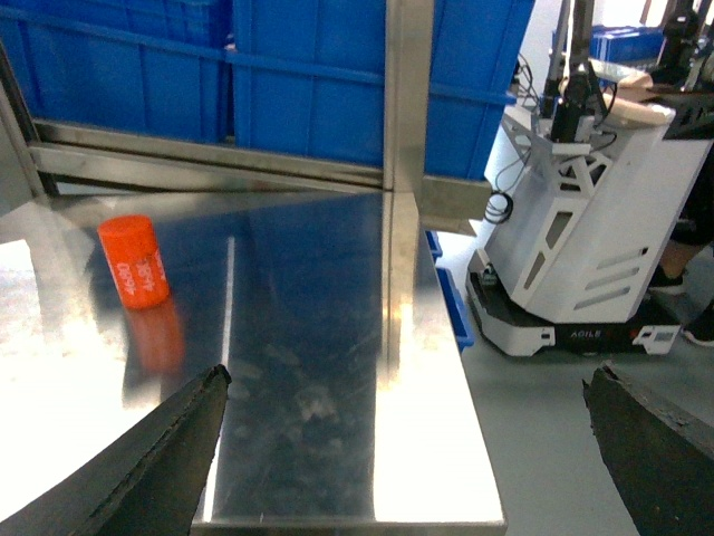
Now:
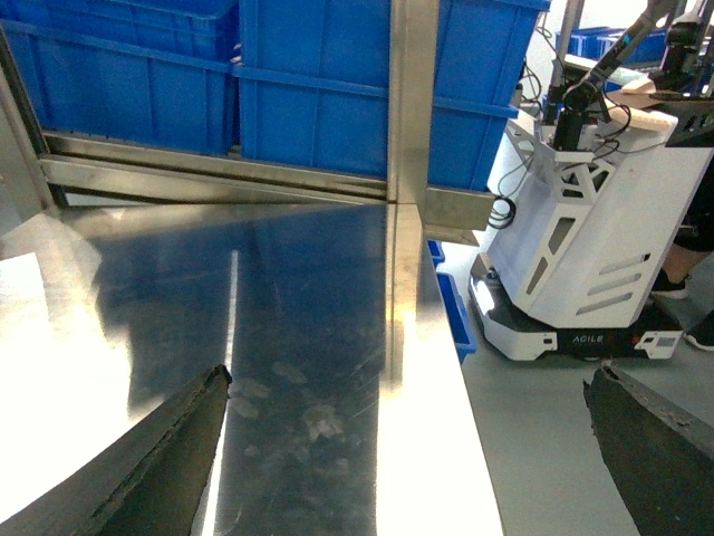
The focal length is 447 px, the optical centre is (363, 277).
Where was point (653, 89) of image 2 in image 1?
[650, 83]
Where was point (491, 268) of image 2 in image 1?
[488, 264]
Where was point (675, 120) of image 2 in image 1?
[672, 112]
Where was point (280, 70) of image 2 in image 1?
[275, 57]
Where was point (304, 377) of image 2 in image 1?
[297, 360]
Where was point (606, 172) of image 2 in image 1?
[603, 165]
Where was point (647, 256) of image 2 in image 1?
[645, 250]
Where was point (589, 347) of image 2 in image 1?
[587, 342]
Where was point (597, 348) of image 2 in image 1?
[595, 344]
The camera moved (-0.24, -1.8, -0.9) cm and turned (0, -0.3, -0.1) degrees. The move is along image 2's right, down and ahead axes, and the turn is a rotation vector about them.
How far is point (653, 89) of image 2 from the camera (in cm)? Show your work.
Same point in image 1: (650, 83)
Lens distortion: small
Without the rotation = (650, 83) rotated by (0, 0.3, 0.1) degrees = (654, 83)
Shift in y = 83 − 89 = -6 px, too small to triangulate
Depth ≈ 138.6 cm
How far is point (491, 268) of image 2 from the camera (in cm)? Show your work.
Same point in image 1: (488, 264)
Lens distortion: small
Without the rotation = (488, 264) rotated by (0, 0.3, 0.1) degrees = (491, 264)
Shift in y = 264 − 268 = -4 px, too small to triangulate
Depth ≈ 180.7 cm
